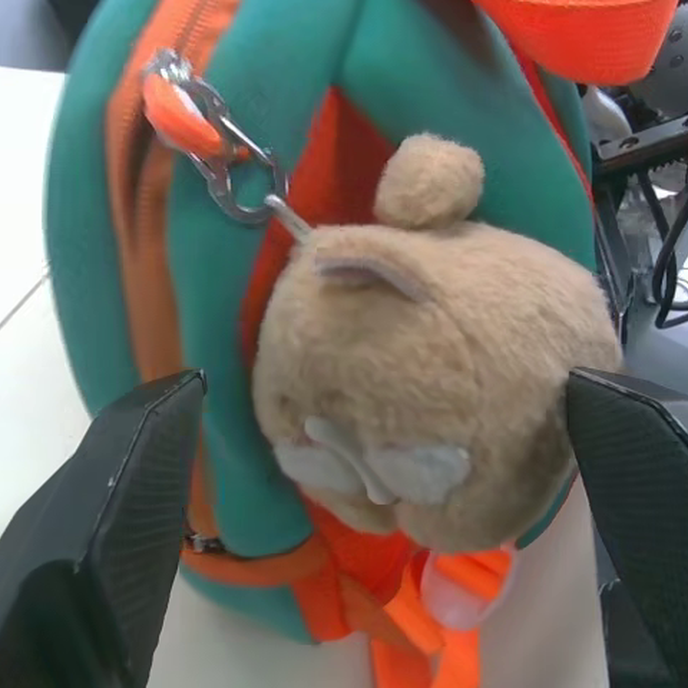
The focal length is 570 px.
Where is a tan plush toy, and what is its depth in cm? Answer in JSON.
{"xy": [423, 336], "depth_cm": 9.4}
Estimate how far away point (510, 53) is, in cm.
12.2
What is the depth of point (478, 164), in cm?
11.0
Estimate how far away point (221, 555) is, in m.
0.16
